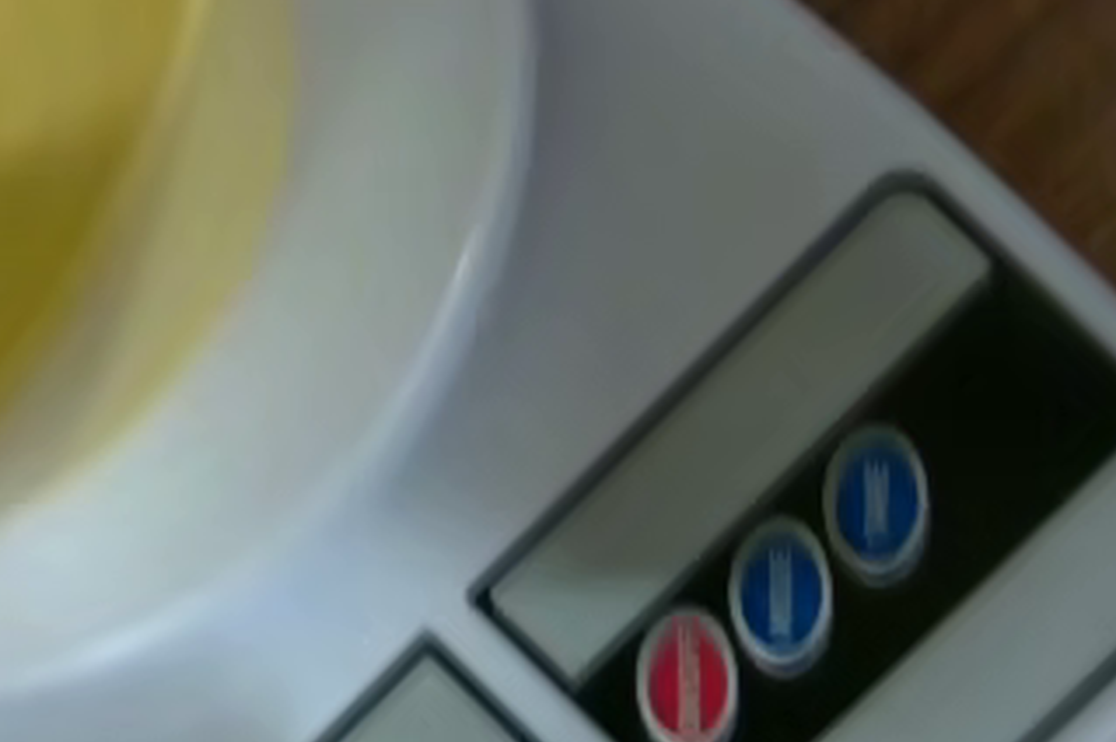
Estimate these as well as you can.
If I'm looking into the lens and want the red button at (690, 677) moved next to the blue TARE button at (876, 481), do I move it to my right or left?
left

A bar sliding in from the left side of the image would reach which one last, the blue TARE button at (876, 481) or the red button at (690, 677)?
the blue TARE button

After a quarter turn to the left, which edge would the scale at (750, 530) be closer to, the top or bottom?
top

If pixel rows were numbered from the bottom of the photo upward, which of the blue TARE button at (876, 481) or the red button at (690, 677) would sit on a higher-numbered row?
the blue TARE button

